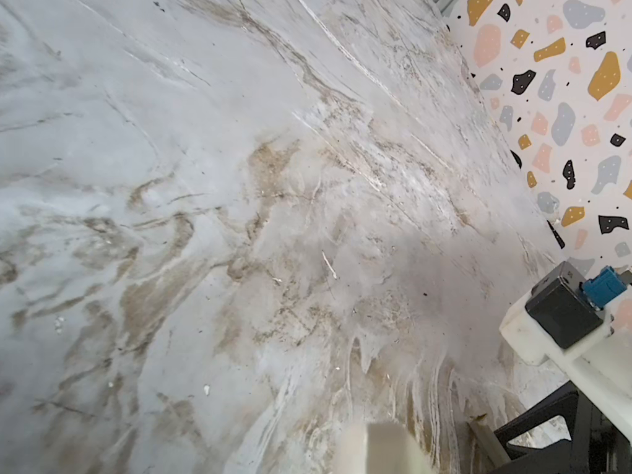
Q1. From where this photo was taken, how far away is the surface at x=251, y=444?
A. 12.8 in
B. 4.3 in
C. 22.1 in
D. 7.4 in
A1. D.

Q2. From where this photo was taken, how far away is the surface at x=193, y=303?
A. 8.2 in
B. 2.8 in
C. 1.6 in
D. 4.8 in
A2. A.

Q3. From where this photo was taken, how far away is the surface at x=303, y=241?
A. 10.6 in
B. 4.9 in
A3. A.

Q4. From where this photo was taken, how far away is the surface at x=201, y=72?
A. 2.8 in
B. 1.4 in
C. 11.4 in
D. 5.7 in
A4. C.

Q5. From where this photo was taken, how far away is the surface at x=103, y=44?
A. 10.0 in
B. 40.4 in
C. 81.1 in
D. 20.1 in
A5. A.

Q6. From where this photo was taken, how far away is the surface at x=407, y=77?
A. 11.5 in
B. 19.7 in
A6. B.

